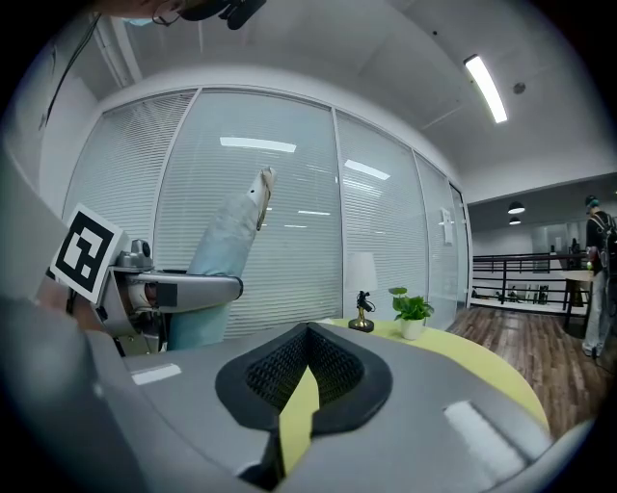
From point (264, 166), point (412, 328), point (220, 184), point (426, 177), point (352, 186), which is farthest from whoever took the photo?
point (426, 177)

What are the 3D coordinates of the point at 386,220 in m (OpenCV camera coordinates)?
(0.612, -0.220, 1.067)

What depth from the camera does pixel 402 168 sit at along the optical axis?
4.068ft

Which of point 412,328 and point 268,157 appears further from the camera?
point 268,157

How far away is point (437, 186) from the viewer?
1.549 m

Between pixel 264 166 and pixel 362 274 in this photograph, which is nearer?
pixel 362 274

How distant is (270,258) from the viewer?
2.469 feet

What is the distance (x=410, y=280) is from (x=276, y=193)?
1307 millimetres

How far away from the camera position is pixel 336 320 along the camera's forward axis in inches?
30.87

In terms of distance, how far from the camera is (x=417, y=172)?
1.354 metres

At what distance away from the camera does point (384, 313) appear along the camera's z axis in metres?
1.007

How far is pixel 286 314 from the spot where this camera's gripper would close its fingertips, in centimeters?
73.9

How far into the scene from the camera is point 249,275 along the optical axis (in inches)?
27.90

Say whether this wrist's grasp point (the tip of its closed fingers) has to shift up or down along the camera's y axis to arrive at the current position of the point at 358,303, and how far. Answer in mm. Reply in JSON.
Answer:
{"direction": "down", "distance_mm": 224}

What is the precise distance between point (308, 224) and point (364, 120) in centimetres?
125.7

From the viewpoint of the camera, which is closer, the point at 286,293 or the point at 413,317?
the point at 413,317

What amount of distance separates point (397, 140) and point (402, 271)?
4.767 ft

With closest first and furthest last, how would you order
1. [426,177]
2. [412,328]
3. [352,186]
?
1. [412,328]
2. [352,186]
3. [426,177]

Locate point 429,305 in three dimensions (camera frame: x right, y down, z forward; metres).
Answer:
(0.509, 0.246, 0.489)

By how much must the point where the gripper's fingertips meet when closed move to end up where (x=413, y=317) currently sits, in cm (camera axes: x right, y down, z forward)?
(42.8, 22.9, 37.7)

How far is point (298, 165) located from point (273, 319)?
921mm

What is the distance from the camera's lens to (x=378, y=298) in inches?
38.97

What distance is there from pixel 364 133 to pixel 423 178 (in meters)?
0.958

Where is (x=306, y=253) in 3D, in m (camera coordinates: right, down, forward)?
(-0.016, 0.034, 0.824)

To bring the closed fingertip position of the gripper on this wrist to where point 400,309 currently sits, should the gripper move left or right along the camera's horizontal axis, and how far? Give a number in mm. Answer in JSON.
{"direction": "right", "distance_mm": 405}

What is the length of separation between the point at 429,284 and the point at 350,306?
1.096 meters

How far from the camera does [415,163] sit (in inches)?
53.63
